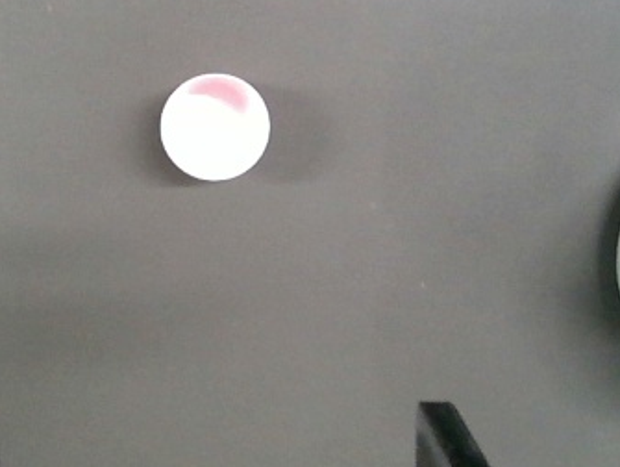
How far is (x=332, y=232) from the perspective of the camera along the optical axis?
24.21 inches

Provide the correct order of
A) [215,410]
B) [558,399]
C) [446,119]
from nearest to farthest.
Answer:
[446,119], [215,410], [558,399]

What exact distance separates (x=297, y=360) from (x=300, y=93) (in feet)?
0.767

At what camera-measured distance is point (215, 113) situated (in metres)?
0.562

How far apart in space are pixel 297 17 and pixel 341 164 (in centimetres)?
12.5

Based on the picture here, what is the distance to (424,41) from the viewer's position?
1.904 feet

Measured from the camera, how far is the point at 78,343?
0.611 m

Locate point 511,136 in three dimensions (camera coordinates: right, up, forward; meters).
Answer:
(0.167, 0.082, 0.612)

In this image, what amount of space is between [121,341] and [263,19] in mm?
298

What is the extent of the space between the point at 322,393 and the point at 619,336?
0.271 meters

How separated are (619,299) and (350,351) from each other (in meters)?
0.244

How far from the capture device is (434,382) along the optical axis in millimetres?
667

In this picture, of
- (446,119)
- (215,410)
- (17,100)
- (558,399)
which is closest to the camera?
(17,100)

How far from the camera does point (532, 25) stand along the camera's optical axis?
0.588 meters

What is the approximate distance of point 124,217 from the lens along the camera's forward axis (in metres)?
0.586

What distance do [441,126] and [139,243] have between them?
0.269m

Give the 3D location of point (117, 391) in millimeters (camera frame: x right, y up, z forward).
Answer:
(-170, -139, 628)

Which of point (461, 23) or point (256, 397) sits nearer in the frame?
point (461, 23)

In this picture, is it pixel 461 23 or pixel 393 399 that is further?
pixel 393 399

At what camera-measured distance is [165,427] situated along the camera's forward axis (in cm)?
64.3

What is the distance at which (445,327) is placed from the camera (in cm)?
65.3

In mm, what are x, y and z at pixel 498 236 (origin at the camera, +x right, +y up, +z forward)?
(161, -1, 636)

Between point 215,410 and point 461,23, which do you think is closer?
point 461,23
